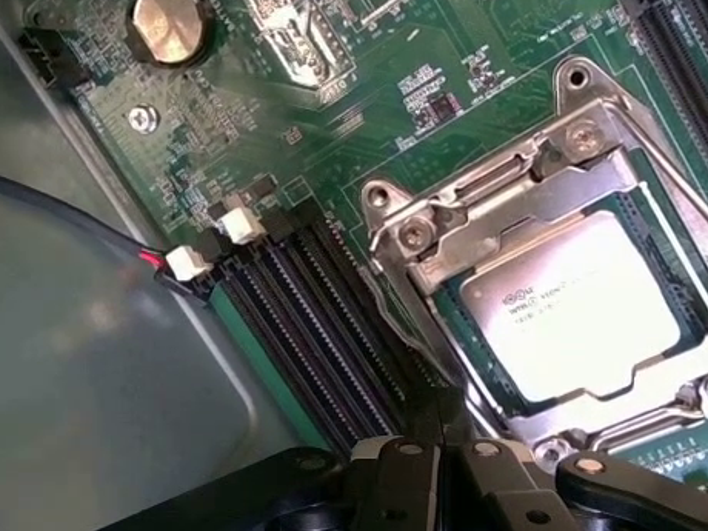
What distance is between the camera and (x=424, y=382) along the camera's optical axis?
0.561 feet

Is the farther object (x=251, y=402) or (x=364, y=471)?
(x=251, y=402)

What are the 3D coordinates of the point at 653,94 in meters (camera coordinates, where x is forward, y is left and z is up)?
(0.132, -0.068, 0.039)

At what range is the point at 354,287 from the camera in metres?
0.168

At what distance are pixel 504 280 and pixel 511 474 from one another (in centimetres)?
5.8

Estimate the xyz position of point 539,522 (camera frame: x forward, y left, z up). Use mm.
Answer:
(86, -26, -37)

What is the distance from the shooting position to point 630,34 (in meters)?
0.130

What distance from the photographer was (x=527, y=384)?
155mm

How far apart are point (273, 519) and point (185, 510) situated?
0.52 inches

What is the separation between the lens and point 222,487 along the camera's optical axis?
3.84 inches

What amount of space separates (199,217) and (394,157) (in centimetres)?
6.1

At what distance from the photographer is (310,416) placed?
183 millimetres

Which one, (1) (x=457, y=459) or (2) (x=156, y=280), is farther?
(2) (x=156, y=280)

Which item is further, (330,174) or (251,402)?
(251,402)

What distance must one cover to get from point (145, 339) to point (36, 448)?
4.2 centimetres

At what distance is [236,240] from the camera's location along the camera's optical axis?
0.154 meters

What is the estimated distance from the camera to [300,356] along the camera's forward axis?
0.585 feet
